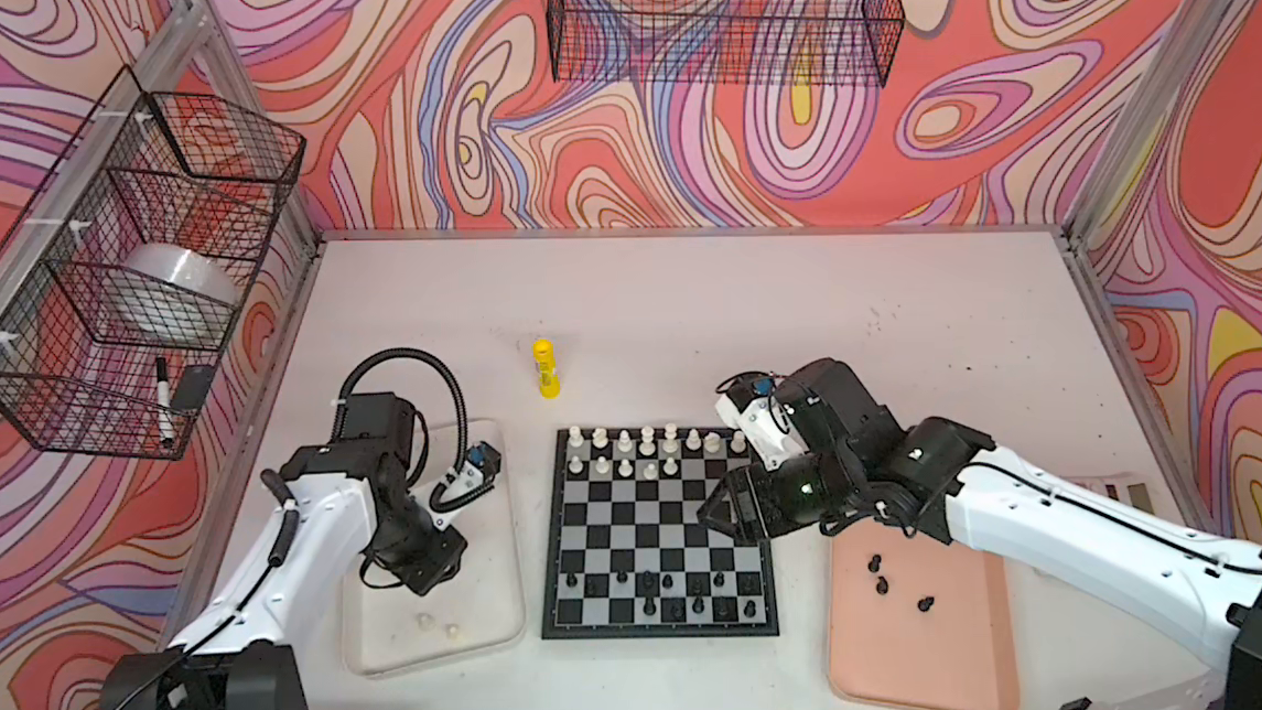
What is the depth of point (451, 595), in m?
0.88
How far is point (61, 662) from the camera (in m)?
0.76
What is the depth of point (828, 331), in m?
1.13
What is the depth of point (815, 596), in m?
0.89
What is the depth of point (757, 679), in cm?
83.8
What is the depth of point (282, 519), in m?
0.55
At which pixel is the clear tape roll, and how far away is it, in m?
(192, 278), 0.729 m
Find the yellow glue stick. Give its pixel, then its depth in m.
(549, 383), 1.027 m
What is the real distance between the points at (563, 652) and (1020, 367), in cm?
69.4
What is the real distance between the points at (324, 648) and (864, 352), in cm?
73.9
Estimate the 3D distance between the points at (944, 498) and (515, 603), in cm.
51.4
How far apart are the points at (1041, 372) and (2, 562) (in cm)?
115.2
